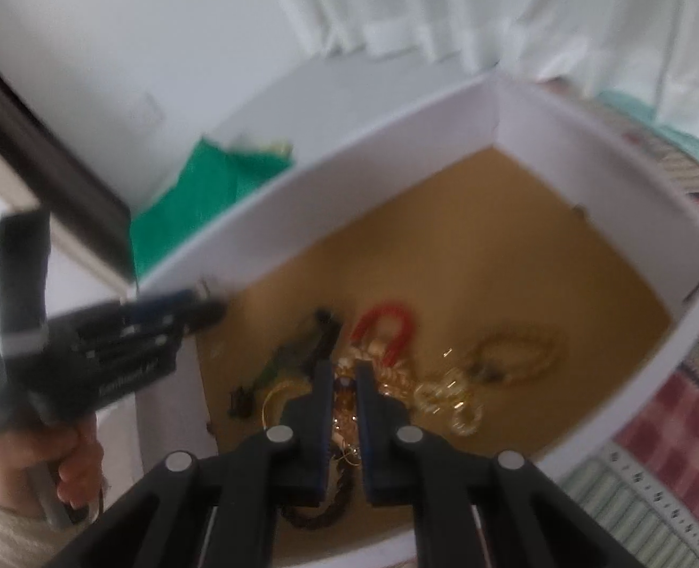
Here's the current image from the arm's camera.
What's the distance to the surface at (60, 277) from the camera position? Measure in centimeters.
56.9 cm or so.
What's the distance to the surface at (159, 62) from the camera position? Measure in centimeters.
53.5 cm or so.
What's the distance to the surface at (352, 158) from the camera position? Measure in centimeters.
29.4 cm or so.
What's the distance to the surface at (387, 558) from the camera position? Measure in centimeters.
11.5 cm or so.
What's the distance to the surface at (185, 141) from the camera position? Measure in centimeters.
69.9 cm or so.
